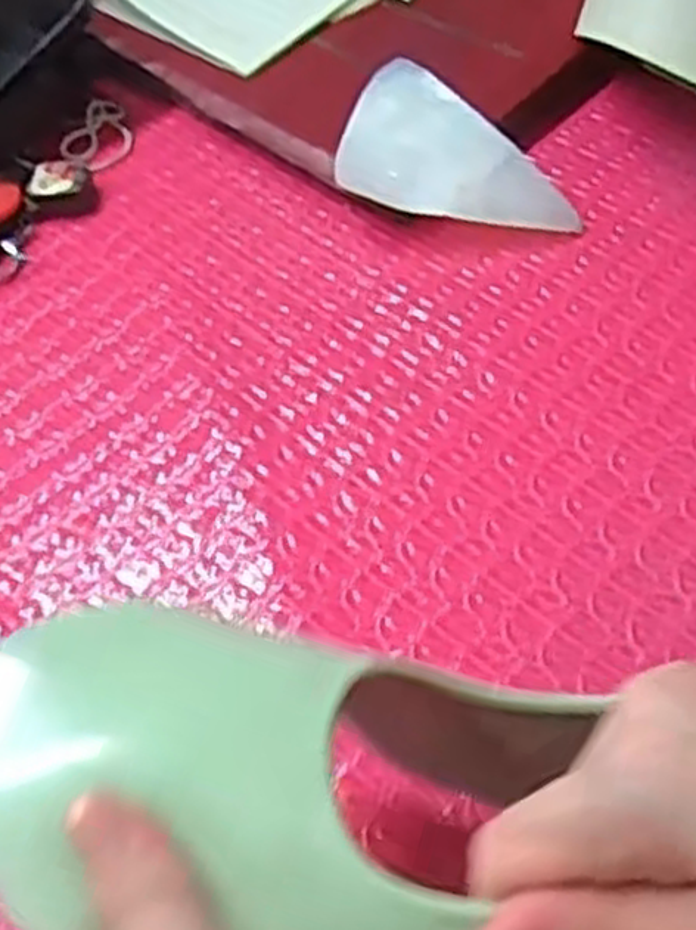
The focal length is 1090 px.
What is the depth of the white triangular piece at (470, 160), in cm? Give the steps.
Endpoints: (342, 132), (583, 228)
True size ≈ 11.8 cm
Apparent size = √((583 − 342)² + (228 − 132)²) = 259 px
Depth = focal length × true size / apparent size = 1090 × 11.8 / 259 = 49.7 cm
